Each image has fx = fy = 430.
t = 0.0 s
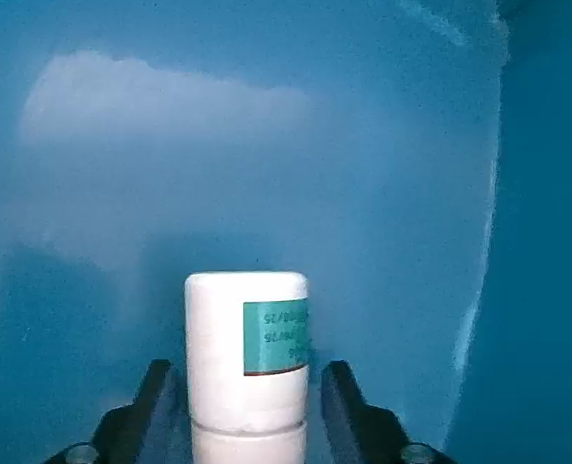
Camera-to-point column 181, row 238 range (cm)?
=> ~12.6 centimeters
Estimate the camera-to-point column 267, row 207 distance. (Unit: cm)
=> ~13.2 centimeters
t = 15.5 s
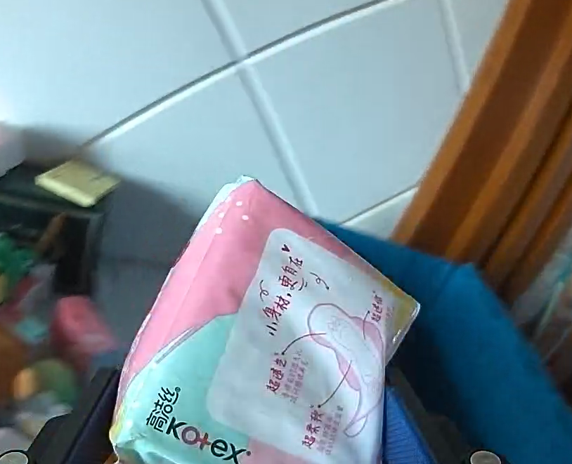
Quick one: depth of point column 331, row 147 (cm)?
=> ~81.3 centimeters
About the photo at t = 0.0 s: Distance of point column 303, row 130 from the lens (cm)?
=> ~13.6 centimeters
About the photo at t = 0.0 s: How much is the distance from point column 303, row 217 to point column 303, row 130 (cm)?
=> ~2.8 centimeters
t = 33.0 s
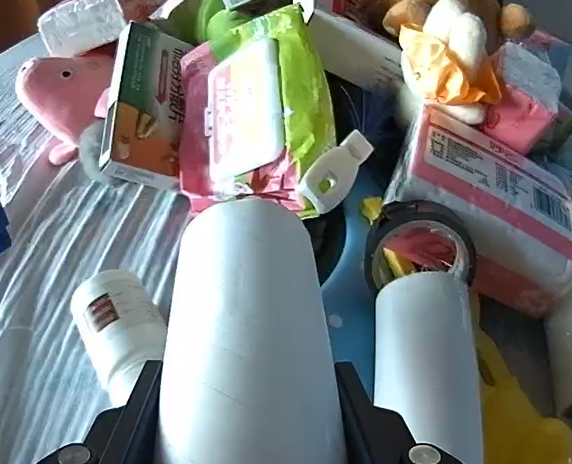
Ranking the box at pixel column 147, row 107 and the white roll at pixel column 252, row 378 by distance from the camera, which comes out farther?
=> the box
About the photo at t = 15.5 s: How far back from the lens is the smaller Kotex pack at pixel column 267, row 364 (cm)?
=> ~9.1 centimeters
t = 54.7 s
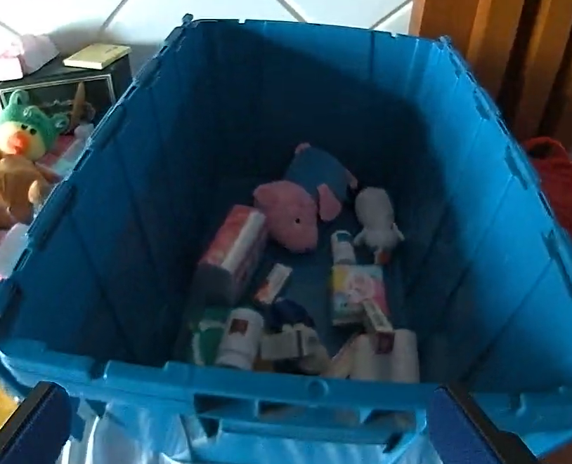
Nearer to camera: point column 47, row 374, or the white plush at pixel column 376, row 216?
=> point column 47, row 374
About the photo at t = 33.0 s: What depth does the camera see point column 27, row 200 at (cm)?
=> ~32.4 centimeters
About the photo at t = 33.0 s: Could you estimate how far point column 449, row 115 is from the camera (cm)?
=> ~24.6 centimeters
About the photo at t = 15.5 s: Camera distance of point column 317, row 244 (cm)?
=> ~11.9 centimeters
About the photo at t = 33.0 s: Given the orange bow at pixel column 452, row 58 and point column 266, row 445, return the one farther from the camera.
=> the orange bow at pixel column 452, row 58
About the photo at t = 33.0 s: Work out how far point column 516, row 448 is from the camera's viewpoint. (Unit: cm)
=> ~15.7 centimeters
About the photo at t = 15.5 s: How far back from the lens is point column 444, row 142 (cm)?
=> ~80.5 centimeters
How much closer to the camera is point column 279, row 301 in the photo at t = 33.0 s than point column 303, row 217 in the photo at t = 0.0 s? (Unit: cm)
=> 2.9 centimeters
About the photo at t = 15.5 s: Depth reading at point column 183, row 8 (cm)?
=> ~59.2 centimeters
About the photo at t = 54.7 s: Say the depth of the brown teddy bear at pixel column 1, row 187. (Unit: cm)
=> ~53.7 centimeters
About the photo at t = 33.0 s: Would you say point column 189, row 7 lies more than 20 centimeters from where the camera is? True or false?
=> true
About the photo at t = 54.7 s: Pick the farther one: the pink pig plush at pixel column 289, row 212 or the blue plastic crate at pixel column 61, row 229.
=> the pink pig plush
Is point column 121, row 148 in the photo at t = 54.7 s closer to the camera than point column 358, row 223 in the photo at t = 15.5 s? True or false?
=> true
